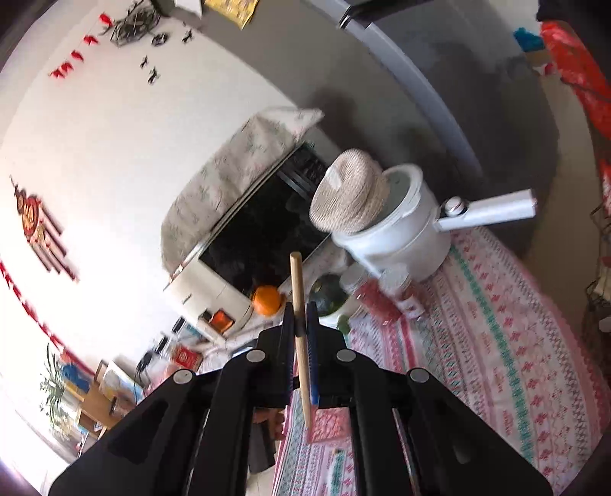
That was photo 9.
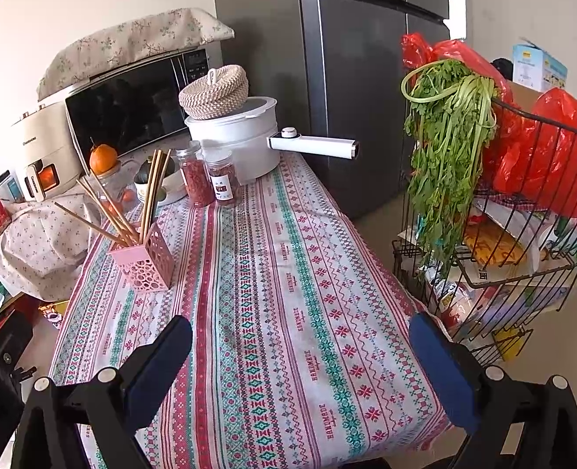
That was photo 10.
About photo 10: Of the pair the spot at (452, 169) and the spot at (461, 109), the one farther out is the spot at (452, 169).
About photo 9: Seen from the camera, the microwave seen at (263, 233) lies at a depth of 65.5cm.
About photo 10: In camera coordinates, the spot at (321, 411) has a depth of 24.4cm.
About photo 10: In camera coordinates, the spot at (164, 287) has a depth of 41.7cm.
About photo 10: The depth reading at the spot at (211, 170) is 54.1cm.
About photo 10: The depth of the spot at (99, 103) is 56.1cm.
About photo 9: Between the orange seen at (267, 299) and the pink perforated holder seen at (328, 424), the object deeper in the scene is the orange.
